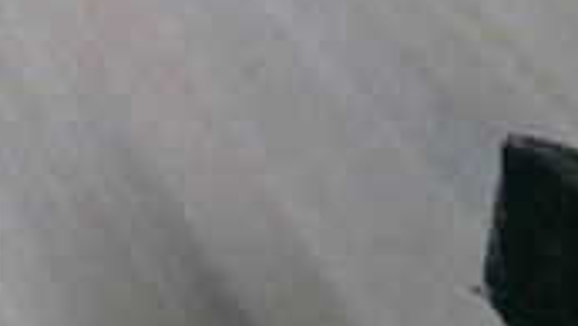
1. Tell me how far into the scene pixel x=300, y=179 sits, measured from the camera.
6.1 inches
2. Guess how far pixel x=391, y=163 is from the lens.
6.2 inches
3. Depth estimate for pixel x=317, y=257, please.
5.9 inches
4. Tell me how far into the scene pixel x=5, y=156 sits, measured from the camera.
5.8 inches
